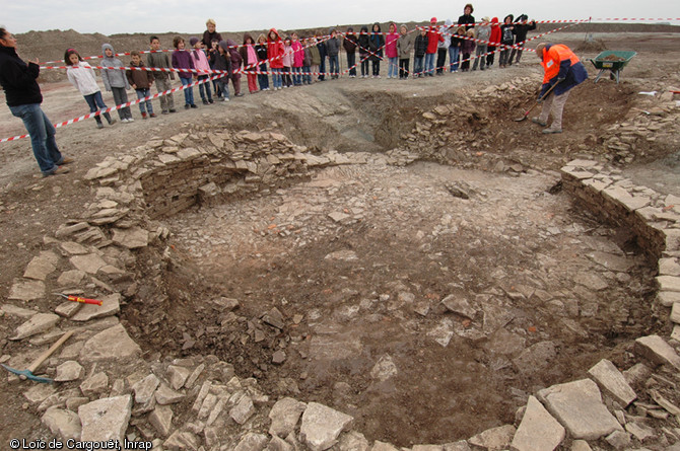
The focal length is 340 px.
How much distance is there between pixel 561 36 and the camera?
806 inches

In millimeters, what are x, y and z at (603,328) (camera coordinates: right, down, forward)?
(3126, 1229, 4094)

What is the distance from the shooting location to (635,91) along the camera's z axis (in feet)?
27.9

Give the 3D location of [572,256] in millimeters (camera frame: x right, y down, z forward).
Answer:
(3570, 482, 5285)

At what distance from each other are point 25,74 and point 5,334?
3821mm

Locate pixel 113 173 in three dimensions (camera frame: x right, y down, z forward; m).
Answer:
(-3.76, -0.86, 5.72)

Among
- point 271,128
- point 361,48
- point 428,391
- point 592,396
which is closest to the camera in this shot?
point 592,396

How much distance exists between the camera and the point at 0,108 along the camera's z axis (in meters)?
10.3

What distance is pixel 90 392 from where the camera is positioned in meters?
2.84

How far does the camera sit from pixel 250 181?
7375 mm

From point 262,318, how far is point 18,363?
7.60ft

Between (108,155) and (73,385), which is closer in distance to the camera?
(73,385)

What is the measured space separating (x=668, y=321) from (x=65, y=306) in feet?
20.2

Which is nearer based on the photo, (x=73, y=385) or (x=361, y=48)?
(x=73, y=385)

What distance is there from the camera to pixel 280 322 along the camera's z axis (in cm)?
442

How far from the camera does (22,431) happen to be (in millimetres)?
2527

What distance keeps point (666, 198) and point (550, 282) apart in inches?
95.5

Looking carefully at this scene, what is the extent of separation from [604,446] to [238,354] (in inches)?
137

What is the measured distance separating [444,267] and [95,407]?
4.34 meters

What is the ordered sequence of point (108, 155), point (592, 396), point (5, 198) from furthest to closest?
point (108, 155), point (5, 198), point (592, 396)

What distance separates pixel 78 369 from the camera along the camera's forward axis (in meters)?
3.01

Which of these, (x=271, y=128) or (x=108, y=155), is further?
(x=271, y=128)

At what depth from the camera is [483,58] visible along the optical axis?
1145 cm
